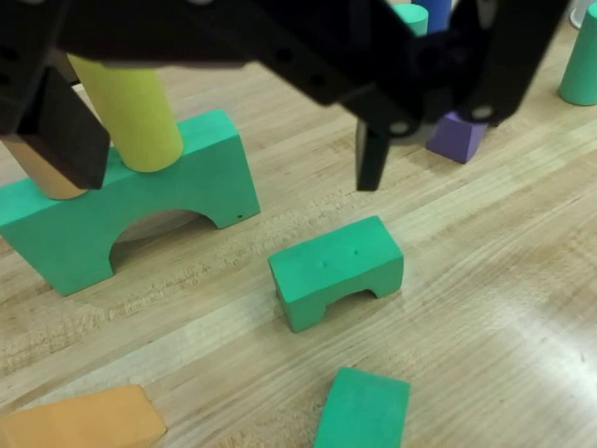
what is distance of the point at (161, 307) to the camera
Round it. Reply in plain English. Around 31 centimeters.
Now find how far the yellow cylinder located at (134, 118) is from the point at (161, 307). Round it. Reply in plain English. About 13 centimeters apart.
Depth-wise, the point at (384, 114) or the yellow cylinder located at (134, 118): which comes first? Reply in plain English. It's the point at (384, 114).
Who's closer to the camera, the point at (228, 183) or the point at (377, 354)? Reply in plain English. The point at (377, 354) is closer.
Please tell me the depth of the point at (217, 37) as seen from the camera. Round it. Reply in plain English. 8 centimeters.
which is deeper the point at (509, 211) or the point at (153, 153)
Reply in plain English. The point at (509, 211) is further.
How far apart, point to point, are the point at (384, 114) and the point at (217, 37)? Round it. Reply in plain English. 5 centimeters
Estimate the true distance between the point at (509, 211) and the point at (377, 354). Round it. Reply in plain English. I'd say 15 centimeters.
